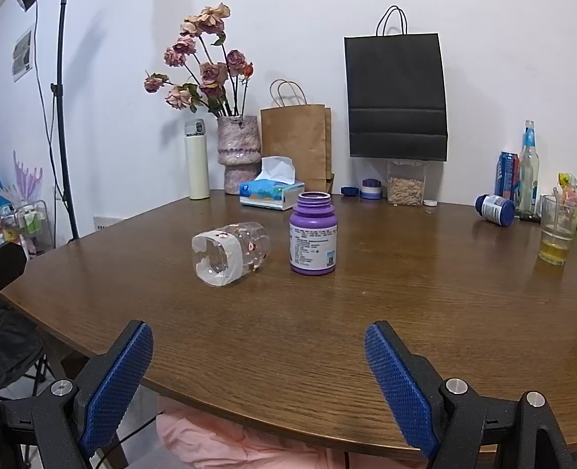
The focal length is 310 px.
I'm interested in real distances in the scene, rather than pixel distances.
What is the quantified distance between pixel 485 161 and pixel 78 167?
172.4 cm

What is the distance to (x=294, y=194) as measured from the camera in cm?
74.9

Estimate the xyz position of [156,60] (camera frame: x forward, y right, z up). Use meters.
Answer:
(0.983, -0.492, 0.675)

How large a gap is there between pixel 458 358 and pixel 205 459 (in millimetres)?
264

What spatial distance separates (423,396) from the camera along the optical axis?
0.070 meters

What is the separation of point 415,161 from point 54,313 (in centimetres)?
79.7

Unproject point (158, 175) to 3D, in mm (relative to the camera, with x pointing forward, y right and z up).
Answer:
(1139, -508, 235)

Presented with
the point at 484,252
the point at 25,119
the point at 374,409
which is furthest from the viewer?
the point at 25,119

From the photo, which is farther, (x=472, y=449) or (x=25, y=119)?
(x=25, y=119)

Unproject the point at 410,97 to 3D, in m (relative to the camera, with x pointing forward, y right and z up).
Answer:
(0.658, 0.298, 0.326)

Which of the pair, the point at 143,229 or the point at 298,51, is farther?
the point at 298,51

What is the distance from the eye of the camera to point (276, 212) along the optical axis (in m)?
0.713

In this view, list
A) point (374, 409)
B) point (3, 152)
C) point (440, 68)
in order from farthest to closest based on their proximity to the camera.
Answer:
point (3, 152)
point (440, 68)
point (374, 409)

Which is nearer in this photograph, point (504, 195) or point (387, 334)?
point (387, 334)

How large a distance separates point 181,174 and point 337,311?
0.954 meters

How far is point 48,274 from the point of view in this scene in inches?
15.30

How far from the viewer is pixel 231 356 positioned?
250mm

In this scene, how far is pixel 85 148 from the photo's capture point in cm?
124.4

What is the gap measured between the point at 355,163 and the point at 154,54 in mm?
860

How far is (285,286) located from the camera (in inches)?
14.68

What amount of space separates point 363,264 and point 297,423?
28.1 centimetres

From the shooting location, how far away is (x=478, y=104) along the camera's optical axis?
703 mm

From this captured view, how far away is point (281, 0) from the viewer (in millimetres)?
778
